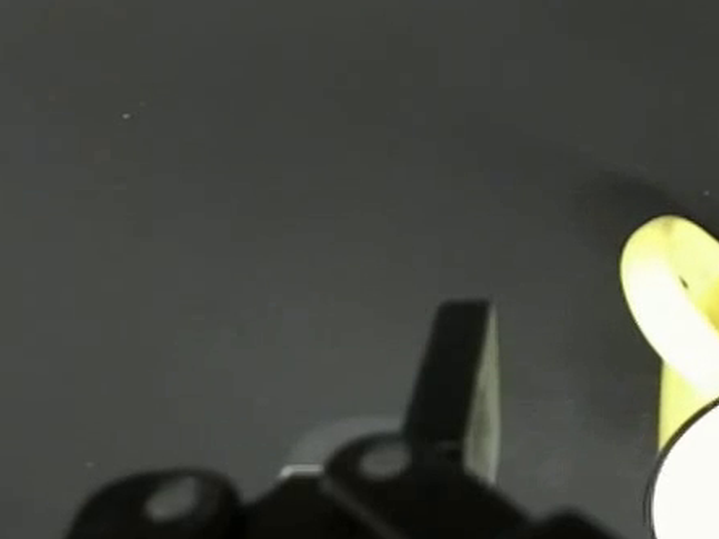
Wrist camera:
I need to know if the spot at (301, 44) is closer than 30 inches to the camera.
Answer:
yes
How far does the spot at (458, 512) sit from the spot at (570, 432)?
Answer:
approximately 12.4 inches
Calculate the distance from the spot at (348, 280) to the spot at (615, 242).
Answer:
approximately 3.6 inches
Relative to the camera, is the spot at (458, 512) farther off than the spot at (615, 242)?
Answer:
no
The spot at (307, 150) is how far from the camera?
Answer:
approximately 15.0 inches
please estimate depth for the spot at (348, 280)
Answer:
approximately 15.9 inches
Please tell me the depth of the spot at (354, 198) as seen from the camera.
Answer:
approximately 15.2 inches
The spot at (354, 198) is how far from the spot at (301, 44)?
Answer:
approximately 2.1 inches
